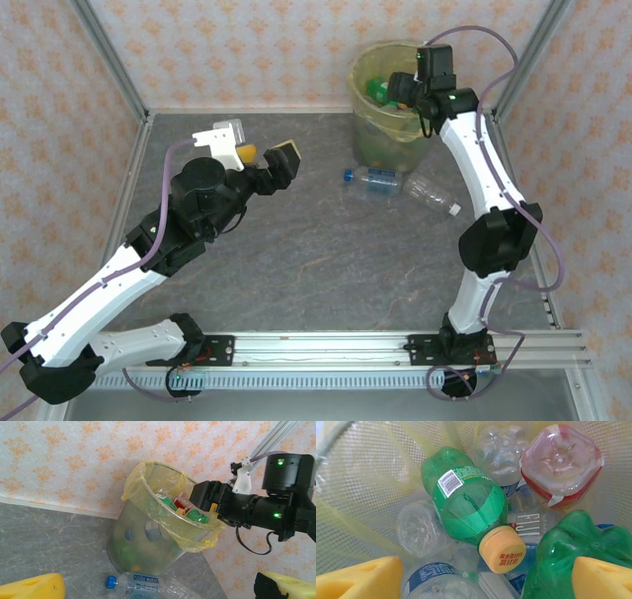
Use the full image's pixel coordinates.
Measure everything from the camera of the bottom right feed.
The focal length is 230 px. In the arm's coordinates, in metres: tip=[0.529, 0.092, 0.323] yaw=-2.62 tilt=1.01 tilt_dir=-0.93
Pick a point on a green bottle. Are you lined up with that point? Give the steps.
Green bottle: at (467, 504)
Spot straight below the gripper: (516, 597)
Gap right in the picture ≈ -0.027 m
Gap up in the picture ≈ 0.059 m
Picture right, in the arm's axes = (cos(yaw), sin(yaw)) = (cos(-2.62), sin(-2.62)) = (-0.867, -0.498)
Picture up, in the arm's axes = (-sin(yaw), cos(yaw)) = (0.498, -0.867)
Move = gap right * picture right + gap up * picture up = -0.027 * (-0.867, -0.498) + 0.059 * (0.498, -0.867) = (0.053, -0.038) m
New position = tip + move = (0.529, 0.092) + (0.053, -0.038) = (0.582, 0.054) m
Distance to move = sqrt(0.053^2 + (-0.038)^2) = 0.065 m
Lined up (within 0.02 m)? 0.065 >= 0.02, so no
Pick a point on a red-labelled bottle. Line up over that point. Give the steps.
Red-labelled bottle: at (561, 463)
Spot straight below the gripper: (516, 597)
Gap right in the picture ≈ 0.049 m
Gap up in the picture ≈ 0.089 m
Picture right, in the arm's axes = (cos(yaw), sin(yaw)) = (cos(-2.62), sin(-2.62)) = (-0.867, -0.498)
Picture up, in the arm's axes = (-sin(yaw), cos(yaw)) = (0.498, -0.867)
Move = gap right * picture right + gap up * picture up = 0.049 * (-0.867, -0.498) + 0.089 * (0.498, -0.867) = (0.002, -0.102) m
New position = tip + move = (0.529, 0.092) + (0.002, -0.102) = (0.531, -0.010) m
Distance to move = sqrt(0.002^2 + (-0.102)^2) = 0.102 m
Lined up before moving (within 0.02 m)? 0.102 >= 0.02, so no
